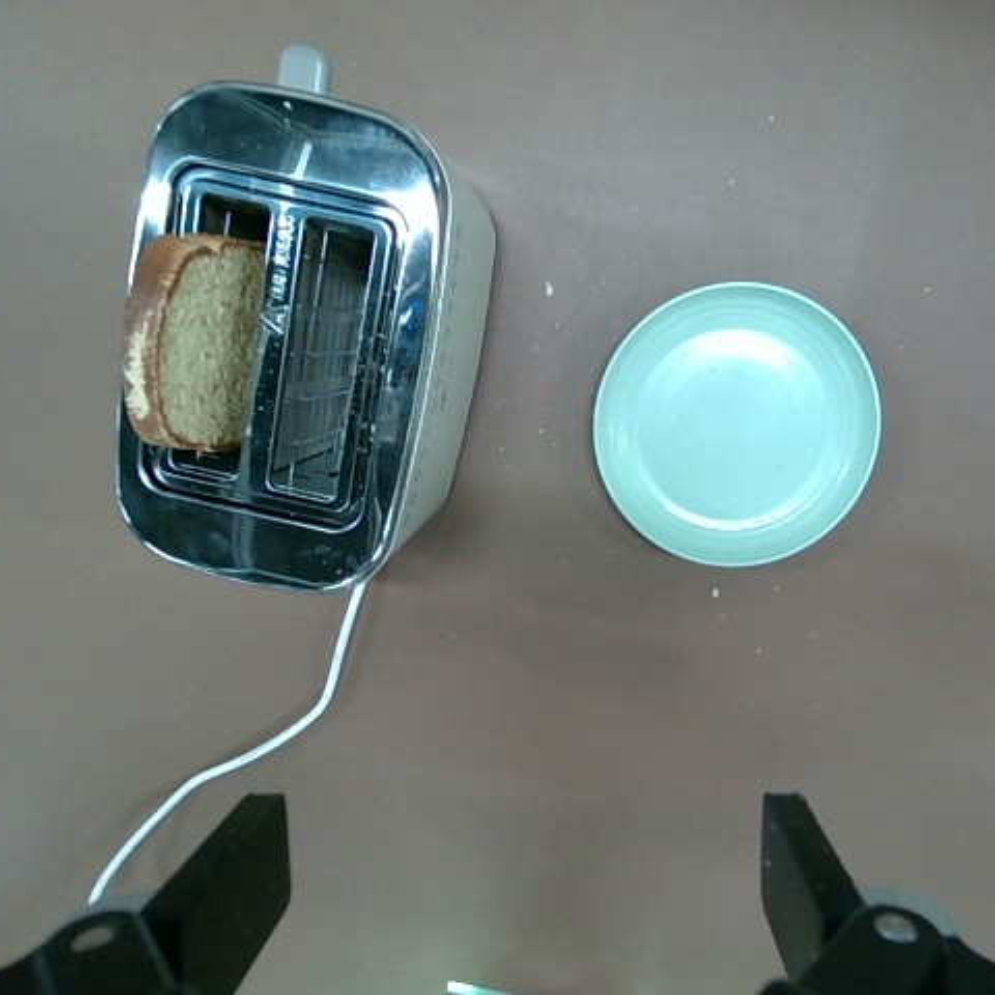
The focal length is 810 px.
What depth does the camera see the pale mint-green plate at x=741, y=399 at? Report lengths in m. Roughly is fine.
around 0.57 meters
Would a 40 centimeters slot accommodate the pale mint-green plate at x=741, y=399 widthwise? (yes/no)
yes
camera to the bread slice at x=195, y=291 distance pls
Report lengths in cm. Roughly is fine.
around 37 centimeters
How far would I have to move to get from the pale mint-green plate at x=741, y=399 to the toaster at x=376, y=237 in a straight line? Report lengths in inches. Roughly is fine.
around 11 inches
